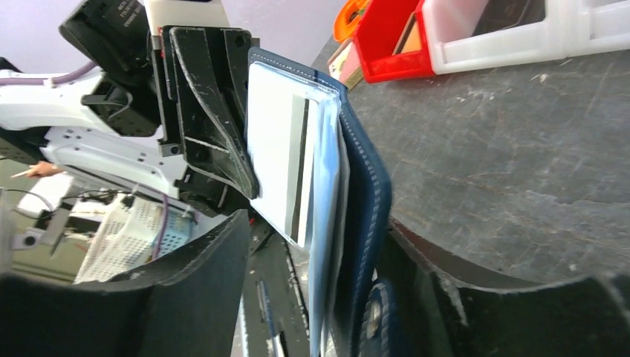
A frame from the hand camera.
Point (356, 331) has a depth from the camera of 9cm.
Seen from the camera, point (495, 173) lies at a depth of 27cm.
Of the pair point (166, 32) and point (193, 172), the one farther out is point (193, 172).
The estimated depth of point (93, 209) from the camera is 127cm.
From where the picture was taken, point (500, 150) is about 27cm away.
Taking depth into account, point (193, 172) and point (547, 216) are 47cm apart.
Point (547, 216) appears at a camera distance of 22cm.
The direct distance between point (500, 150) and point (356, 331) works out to 24cm.
